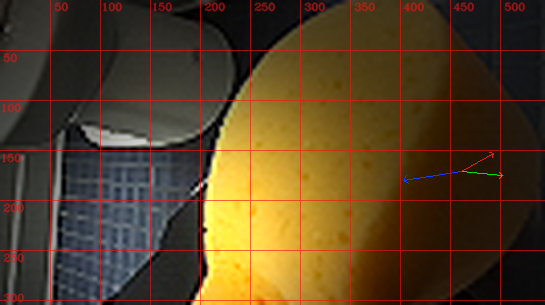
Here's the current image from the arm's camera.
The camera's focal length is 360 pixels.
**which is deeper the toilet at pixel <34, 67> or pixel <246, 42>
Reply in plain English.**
When the toilet at pixel <34, 67> and pixel <246, 42> are compared by camera distance, the farther is pixel <246, 42>.

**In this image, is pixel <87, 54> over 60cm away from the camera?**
no

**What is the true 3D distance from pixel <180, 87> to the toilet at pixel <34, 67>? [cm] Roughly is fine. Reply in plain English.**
The toilet at pixel <34, 67> lies at a distance from pixel <180, 87> of about 29cm.

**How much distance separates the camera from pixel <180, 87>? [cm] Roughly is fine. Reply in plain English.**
The camera sees pixel <180, 87> at a depth of 65cm.

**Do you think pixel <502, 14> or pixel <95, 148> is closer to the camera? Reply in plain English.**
In the comparison between pixel <502, 14> and pixel <95, 148>, the closer to the camera is pixel <502, 14>.

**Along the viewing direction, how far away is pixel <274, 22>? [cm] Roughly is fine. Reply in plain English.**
The distance between the camera and pixel <274, 22> comes out to 69cm.

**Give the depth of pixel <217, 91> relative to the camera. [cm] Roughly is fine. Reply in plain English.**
From the viewpoint of this photo, pixel <217, 91> is 71cm away.

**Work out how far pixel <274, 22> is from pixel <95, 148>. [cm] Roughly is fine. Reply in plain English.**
The estimated distance from pixel <95, 148> to pixel <274, 22> is 62cm.

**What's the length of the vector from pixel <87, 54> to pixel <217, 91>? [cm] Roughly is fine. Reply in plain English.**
The 3D distance between pixel <87, 54> and pixel <217, 91> comes to 28cm.

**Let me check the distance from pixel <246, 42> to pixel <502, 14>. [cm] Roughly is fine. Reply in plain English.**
Straight-line distance, pixel <246, 42> to pixel <502, 14>: 43cm.

